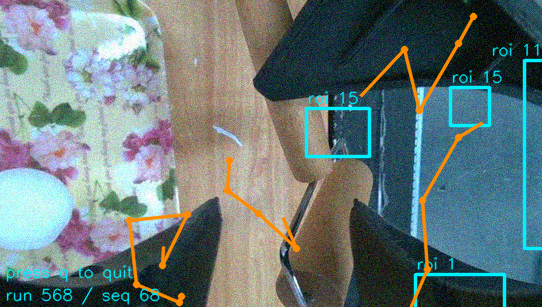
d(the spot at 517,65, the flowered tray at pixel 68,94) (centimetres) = 29
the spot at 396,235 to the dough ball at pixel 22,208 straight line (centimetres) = 25
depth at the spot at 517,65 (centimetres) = 11
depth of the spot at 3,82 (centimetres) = 25
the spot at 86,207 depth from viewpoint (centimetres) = 28
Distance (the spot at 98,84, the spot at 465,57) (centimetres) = 26
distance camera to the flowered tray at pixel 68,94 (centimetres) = 27
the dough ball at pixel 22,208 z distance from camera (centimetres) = 24
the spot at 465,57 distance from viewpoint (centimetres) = 11
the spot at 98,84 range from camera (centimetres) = 28
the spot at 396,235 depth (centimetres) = 10
